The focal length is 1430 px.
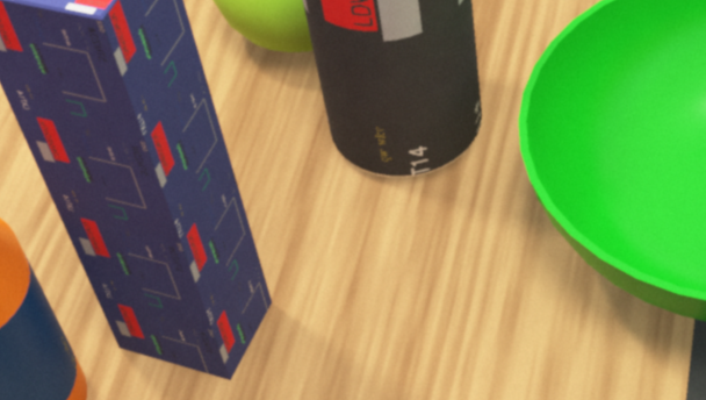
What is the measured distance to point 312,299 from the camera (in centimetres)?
57.0

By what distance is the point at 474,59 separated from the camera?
0.582 meters

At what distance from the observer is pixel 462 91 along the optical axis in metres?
0.579

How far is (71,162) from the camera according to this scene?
18.63 inches

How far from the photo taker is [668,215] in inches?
22.37

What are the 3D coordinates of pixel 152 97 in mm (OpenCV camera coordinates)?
(-62, -32, 445)

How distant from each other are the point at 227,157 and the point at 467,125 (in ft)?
0.429

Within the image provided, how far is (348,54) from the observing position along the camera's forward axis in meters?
0.551

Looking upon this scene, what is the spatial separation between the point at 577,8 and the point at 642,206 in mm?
125

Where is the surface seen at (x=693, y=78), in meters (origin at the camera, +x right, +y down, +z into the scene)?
(0.142, -0.050, 0.597)

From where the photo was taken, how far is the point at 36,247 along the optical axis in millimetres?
607

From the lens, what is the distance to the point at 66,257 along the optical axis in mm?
601

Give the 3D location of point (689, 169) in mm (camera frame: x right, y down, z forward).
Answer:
(137, -12, 582)

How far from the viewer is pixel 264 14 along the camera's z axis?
619mm

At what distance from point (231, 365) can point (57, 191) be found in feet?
0.335
